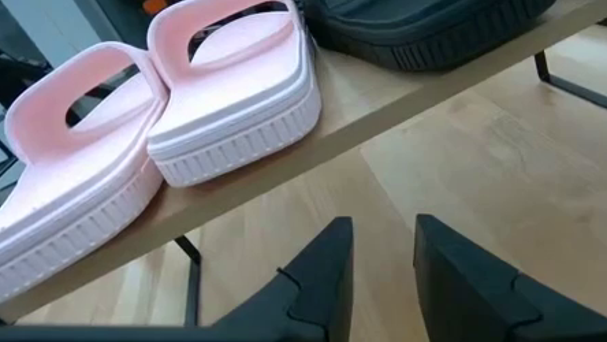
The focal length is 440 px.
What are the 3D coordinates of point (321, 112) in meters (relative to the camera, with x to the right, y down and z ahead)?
(0.010, -0.031, 0.235)

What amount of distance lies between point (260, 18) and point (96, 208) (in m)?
0.21

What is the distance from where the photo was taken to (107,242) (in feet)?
0.68

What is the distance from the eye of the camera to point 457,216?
1.070 ft

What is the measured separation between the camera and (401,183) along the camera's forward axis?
389mm

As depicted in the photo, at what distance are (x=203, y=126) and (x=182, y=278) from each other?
0.910ft

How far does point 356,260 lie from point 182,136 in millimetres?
196

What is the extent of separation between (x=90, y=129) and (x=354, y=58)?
0.17 meters

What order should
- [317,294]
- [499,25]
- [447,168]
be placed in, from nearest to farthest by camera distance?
[317,294], [499,25], [447,168]

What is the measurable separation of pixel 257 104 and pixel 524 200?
0.730 feet

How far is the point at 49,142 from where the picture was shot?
0.28 meters

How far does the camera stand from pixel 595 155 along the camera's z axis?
0.31 m

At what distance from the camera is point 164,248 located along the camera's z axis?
48.3cm

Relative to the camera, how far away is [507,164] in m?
0.35

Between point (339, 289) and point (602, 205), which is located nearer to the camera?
point (339, 289)

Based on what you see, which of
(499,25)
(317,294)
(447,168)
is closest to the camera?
(317,294)

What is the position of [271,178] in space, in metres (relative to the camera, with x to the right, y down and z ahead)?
(-0.015, 0.003, 0.214)

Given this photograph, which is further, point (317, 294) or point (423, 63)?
point (423, 63)

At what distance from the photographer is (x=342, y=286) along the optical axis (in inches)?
2.91

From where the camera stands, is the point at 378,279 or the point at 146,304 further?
the point at 146,304

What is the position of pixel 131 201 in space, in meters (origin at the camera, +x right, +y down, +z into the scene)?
(-0.075, 0.013, 0.201)

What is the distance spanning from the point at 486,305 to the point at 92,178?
0.563 feet

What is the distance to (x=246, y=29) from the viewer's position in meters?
0.33
